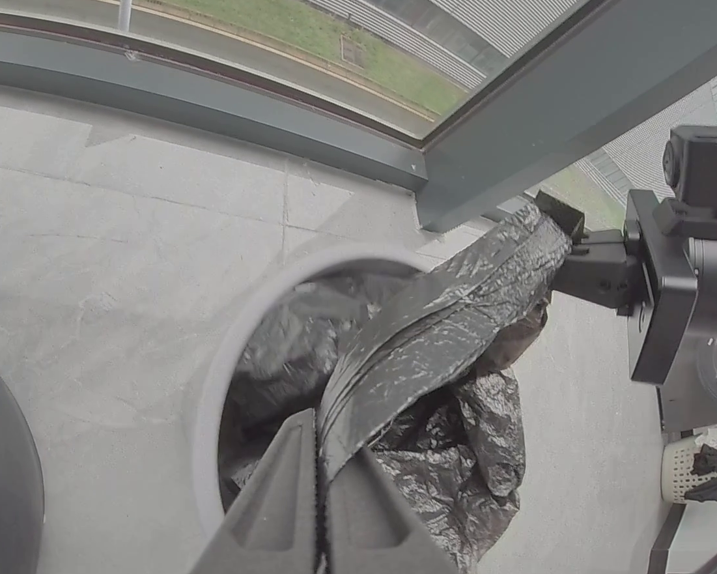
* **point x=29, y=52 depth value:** 9.3 inches
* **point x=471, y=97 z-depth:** 20.3 inches
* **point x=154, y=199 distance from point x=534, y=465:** 33.2 inches
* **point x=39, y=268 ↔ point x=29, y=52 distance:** 11.4 inches
